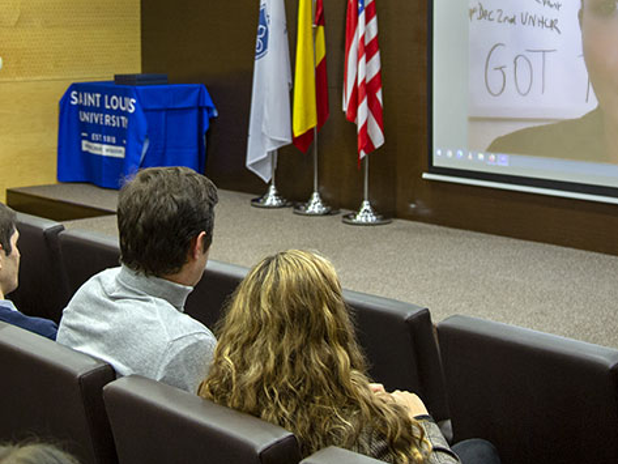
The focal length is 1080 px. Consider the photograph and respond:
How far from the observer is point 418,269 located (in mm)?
5798

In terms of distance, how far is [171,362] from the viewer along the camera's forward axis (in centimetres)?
238

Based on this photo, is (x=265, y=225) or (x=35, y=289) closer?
(x=35, y=289)

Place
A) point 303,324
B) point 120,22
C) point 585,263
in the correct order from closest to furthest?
point 303,324
point 585,263
point 120,22

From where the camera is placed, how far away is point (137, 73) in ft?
28.4

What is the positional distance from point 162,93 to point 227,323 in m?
5.99

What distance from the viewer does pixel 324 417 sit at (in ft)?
6.37

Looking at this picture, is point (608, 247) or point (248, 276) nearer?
point (248, 276)

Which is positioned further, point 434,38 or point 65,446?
point 434,38

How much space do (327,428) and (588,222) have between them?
4.54 metres

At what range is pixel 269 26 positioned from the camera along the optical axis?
24.4 ft

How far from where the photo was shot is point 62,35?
849cm

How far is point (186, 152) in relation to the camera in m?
8.19

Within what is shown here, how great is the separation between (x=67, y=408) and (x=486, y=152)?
473cm

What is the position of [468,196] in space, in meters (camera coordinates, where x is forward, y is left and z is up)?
(6.78, -0.98, 0.22)

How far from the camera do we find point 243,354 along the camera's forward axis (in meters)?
2.00

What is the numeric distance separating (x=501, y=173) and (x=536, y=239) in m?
0.45

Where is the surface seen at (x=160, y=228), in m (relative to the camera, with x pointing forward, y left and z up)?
(2.52, 0.35, 0.01)

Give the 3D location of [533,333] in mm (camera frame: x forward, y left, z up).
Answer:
(2419, -488, -221)

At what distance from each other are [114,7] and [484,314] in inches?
198

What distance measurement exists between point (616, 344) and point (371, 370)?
198cm

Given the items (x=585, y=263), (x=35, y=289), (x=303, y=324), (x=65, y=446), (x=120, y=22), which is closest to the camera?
(x=303, y=324)

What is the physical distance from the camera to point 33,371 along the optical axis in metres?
2.28
